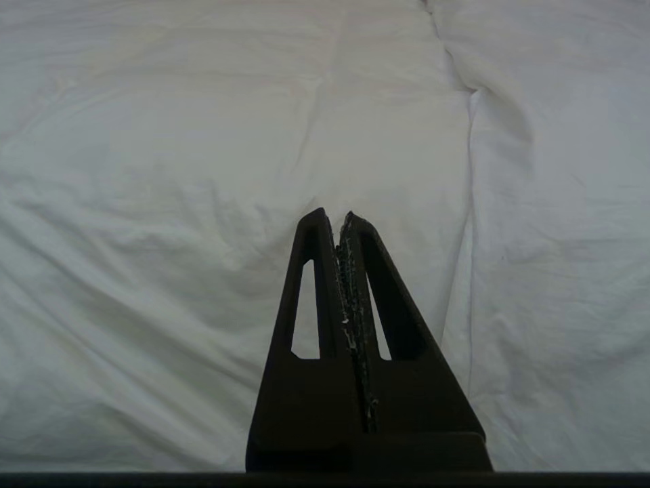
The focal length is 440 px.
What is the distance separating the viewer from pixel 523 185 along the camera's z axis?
38.3 cm

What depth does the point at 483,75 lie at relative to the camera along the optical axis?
53.8cm

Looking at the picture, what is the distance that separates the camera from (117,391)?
424 millimetres

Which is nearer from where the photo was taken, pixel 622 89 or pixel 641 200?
pixel 641 200

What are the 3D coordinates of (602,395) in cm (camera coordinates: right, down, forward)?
(22.6, 12.4, 36.2)

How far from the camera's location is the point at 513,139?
414mm

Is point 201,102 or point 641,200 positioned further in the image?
point 201,102

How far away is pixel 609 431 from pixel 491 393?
3.66 inches

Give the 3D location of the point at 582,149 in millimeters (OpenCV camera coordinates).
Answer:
(226, -83, 389)

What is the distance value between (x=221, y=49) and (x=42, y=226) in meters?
0.408

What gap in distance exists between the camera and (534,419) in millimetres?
380

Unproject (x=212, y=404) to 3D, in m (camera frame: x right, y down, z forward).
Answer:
(-0.119, 0.170, 0.457)

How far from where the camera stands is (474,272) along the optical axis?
0.379 m

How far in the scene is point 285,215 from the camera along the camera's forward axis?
1.340 feet

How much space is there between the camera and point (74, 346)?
1.391 feet

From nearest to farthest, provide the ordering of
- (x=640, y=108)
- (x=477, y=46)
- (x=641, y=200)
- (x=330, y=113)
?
(x=641, y=200)
(x=640, y=108)
(x=330, y=113)
(x=477, y=46)

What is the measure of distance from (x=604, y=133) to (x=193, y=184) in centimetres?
38.2

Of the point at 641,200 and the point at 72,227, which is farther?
the point at 72,227

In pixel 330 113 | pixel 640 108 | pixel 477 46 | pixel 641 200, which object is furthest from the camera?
pixel 477 46

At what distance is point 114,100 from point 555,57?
517 millimetres

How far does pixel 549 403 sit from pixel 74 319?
449mm

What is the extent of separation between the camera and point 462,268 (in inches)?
15.07

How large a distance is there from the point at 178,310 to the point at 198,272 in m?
0.045
